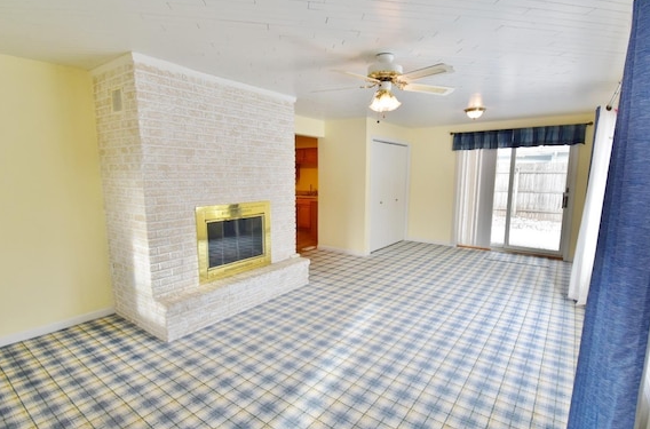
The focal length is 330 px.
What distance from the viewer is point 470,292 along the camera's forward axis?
12.6 feet

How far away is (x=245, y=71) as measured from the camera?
9.86ft

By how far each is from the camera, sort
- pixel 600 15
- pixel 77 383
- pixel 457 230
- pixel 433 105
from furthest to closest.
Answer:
pixel 457 230 → pixel 433 105 → pixel 77 383 → pixel 600 15

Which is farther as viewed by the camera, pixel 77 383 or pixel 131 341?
pixel 131 341

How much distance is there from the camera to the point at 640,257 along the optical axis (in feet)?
3.66

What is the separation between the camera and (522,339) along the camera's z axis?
2775mm

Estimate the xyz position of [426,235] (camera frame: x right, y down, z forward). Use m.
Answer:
(2.07, 0.43, 6.55)

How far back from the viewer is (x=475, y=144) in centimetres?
572

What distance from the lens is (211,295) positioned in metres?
3.05

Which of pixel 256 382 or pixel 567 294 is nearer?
pixel 256 382

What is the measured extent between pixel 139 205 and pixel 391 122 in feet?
14.3

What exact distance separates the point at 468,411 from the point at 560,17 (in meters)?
2.39

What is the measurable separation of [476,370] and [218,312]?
7.56 ft

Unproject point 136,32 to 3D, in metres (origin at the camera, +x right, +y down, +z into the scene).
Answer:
(-1.23, -1.19, 2.22)

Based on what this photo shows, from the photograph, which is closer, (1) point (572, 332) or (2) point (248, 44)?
(2) point (248, 44)

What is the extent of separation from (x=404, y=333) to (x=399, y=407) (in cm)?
95

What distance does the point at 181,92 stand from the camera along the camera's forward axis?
9.64 ft

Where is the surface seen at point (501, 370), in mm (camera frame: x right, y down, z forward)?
(1315, 1157, 2337)

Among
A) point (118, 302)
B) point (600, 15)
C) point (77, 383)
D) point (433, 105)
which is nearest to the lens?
point (600, 15)

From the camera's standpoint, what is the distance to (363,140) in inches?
207

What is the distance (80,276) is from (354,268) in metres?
3.25

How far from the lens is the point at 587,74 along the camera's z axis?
9.51 feet

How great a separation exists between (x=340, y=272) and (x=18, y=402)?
3371 mm
